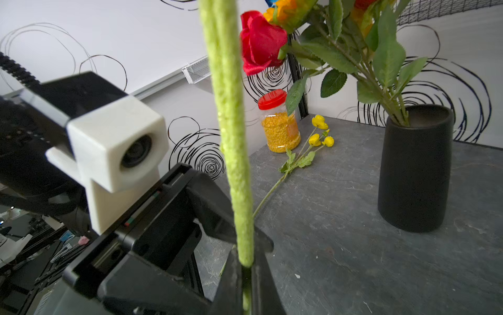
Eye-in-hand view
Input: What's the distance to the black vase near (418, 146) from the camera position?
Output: 25.4 centimeters
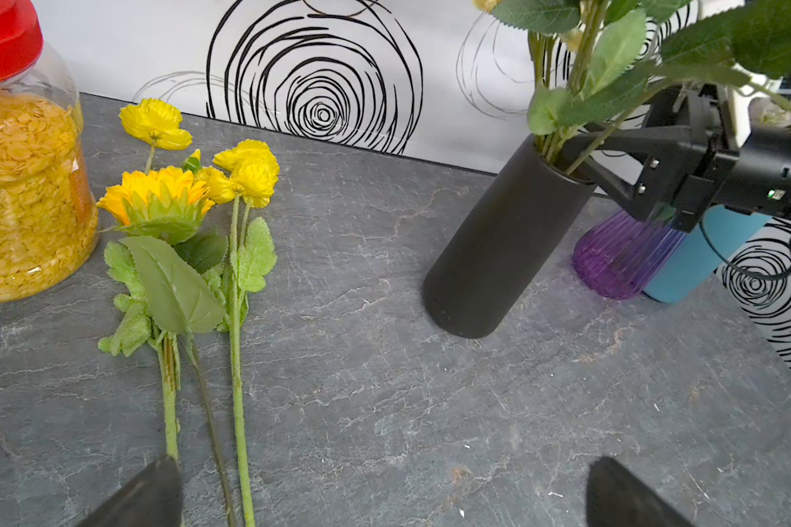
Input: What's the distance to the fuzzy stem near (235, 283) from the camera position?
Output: 38.5 centimeters
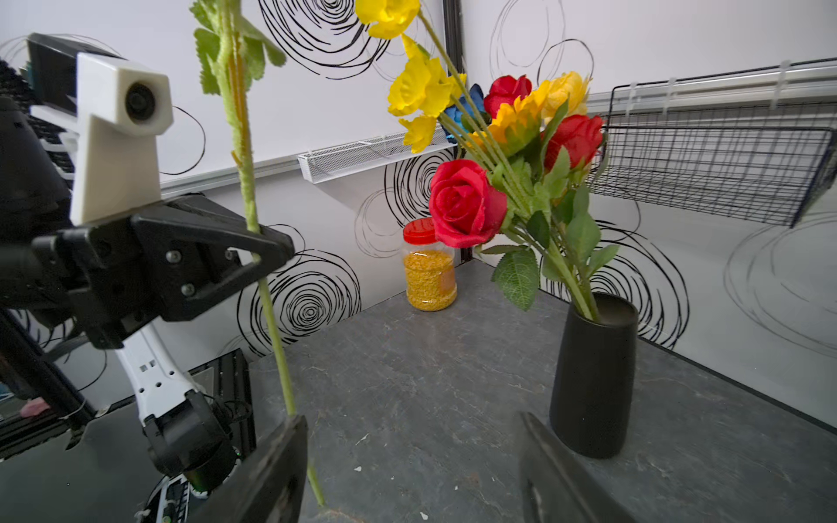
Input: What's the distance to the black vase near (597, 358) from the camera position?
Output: 34.2 centimeters
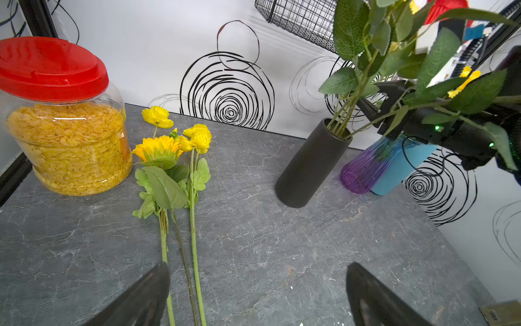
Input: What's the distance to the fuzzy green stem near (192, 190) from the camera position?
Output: 38.2 centimeters
